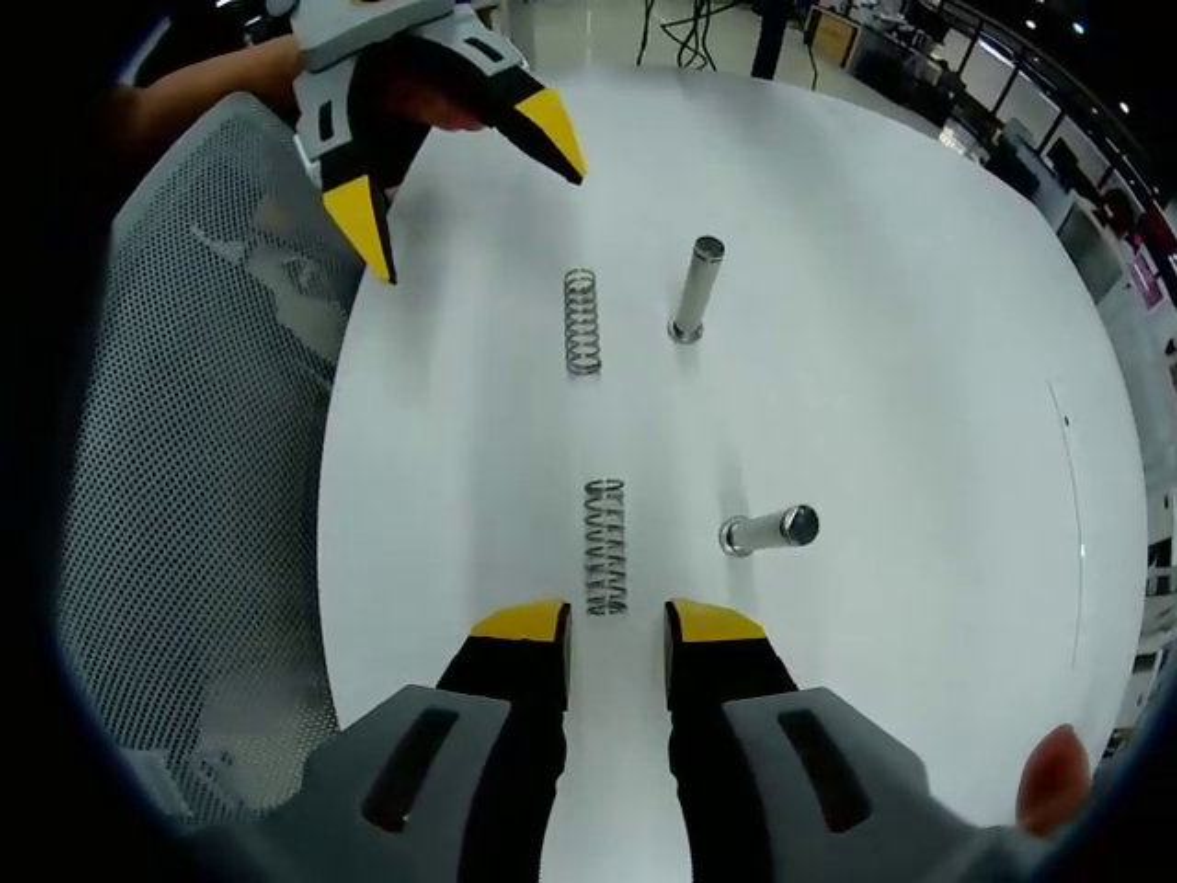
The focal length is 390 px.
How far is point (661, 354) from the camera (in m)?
0.175
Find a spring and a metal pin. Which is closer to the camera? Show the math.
Spring: pixel (607, 593), depth ≈ 14.0 cm
Metal pin: pixel (685, 330), depth ≈ 17.1 cm
Comparison: 14.0 < 17.1
Closer: spring
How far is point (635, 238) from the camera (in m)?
0.199
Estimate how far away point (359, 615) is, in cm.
13.7
